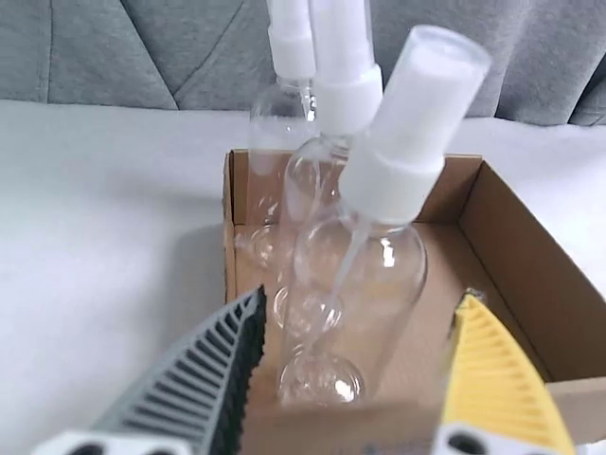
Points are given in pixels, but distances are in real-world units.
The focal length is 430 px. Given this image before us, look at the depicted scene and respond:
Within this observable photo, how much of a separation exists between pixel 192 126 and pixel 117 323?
26.1cm

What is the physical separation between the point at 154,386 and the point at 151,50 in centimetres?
35.1

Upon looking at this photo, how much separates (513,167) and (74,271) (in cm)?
35.6

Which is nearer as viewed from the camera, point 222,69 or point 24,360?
point 24,360

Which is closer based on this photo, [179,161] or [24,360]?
[24,360]

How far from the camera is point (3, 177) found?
12.85 inches

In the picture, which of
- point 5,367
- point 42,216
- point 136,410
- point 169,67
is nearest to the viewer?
point 136,410

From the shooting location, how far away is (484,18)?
0.34 meters

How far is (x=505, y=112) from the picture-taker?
423mm

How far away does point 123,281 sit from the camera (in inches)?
10.16

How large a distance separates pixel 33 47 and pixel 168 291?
0.793 feet

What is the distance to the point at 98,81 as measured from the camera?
37.5 cm

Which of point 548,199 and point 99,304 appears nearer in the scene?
point 99,304

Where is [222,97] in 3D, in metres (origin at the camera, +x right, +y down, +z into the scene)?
(-0.078, -0.126, 0.411)

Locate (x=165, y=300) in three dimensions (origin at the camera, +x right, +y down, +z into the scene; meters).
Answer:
(-0.081, 0.042, 0.250)

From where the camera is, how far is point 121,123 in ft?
1.38

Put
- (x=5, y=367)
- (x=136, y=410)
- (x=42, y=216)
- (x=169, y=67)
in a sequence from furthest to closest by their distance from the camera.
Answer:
1. (x=169, y=67)
2. (x=42, y=216)
3. (x=5, y=367)
4. (x=136, y=410)

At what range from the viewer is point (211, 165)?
1.246 ft

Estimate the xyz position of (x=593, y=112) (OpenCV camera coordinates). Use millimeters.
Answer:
(290, -117, 429)

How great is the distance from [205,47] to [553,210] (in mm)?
318

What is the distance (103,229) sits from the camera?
295 millimetres

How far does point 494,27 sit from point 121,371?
36.6 cm

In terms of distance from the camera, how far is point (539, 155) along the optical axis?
40.7cm
